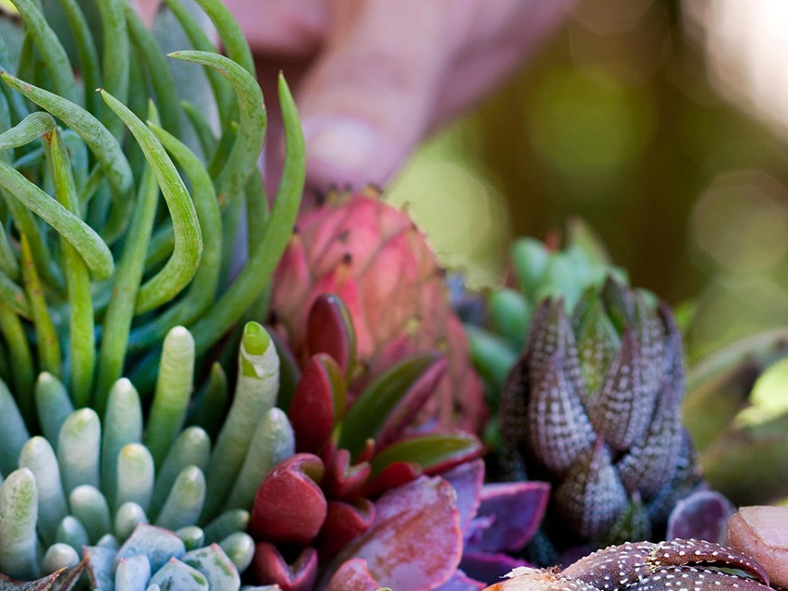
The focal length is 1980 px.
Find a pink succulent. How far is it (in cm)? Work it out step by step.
Position in the image: (379, 296)
Edge pixels: (305, 215), (486, 415)
Apparent size = sqrt((486 - 305)^2 + (415 - 215)^2) = 270 px
Physical size ≈ 4.7 cm
Depth = focal length * physical size / apparent size = 1980 * 4.7 / 270 = 34.5 cm
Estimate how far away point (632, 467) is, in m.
0.342
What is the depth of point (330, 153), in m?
0.389
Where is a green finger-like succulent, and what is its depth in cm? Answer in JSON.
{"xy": [112, 461], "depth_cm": 31.1}
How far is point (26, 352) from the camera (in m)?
0.314
